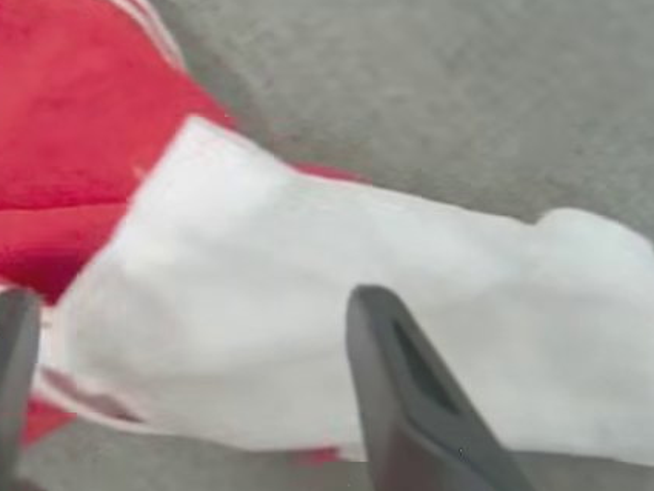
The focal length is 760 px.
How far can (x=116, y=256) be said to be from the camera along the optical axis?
13.9cm

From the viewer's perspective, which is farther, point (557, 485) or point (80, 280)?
point (557, 485)

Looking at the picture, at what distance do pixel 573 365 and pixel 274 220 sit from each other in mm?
69

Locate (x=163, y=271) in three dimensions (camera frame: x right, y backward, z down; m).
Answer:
(-0.030, -0.140, 0.005)

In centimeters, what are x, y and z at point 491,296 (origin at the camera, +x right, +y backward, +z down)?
(3.2, -16.2, 1.0)

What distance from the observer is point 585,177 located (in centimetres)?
20.1

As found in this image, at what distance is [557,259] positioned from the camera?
16.4 cm

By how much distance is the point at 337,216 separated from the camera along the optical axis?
15.0 cm

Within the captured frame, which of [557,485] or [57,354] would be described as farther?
[557,485]

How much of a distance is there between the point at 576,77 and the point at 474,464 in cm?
14.6

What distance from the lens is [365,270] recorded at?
151 millimetres

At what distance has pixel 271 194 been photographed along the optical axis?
146mm

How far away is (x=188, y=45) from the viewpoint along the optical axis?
0.602 ft

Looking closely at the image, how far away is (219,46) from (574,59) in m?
0.089

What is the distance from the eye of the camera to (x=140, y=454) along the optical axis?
0.178m

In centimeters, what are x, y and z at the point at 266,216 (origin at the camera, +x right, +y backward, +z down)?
(-1.2, -14.5, -0.5)

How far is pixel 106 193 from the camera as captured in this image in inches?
5.93

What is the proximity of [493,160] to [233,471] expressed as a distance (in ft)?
0.319

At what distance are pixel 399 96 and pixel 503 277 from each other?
55 mm

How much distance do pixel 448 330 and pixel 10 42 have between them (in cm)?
11.1
